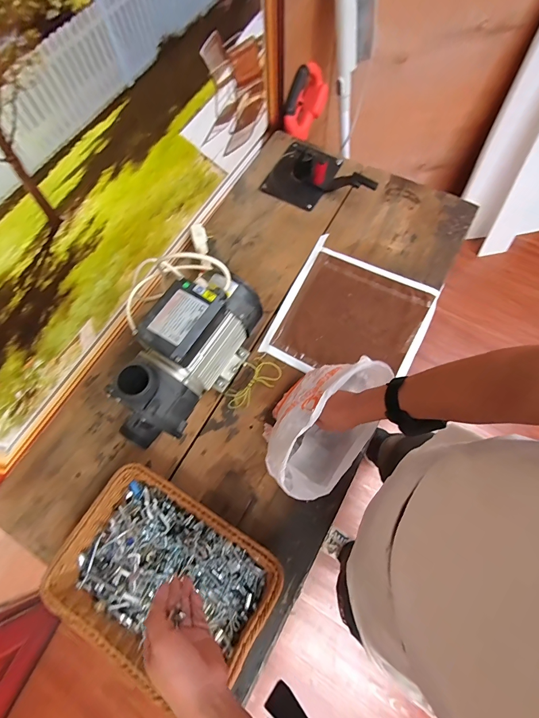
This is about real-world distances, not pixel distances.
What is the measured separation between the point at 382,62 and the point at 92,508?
1427 millimetres

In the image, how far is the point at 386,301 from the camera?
78.7cm

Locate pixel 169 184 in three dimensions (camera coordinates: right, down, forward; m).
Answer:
(-0.211, -0.367, 0.718)

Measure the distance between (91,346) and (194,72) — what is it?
0.566 metres

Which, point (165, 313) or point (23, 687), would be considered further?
point (23, 687)

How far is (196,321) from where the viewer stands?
513 millimetres

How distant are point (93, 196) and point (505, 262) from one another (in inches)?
70.03

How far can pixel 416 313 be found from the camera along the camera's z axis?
76.4 cm

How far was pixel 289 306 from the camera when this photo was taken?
77.7 cm

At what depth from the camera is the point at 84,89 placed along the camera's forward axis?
0.478 metres

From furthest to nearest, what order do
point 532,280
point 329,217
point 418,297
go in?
1. point 532,280
2. point 329,217
3. point 418,297

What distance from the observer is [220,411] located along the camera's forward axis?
715mm

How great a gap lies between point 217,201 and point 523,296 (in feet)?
4.831

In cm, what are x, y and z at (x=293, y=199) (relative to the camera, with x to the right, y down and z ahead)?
(6.5, -42.2, 90.2)

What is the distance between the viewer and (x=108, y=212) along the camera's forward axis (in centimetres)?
60.9

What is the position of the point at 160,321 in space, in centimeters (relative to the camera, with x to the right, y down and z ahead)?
(-16.6, -5.7, 51.9)

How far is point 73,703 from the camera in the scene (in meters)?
1.169

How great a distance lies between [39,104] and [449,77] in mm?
1286

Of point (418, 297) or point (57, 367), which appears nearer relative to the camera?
point (57, 367)

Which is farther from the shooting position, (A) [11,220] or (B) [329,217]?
(B) [329,217]

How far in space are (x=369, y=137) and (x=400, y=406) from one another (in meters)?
1.264

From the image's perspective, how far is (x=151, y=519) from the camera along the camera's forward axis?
0.593m

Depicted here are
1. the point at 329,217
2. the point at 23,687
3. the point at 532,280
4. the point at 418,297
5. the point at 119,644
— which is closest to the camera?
the point at 119,644
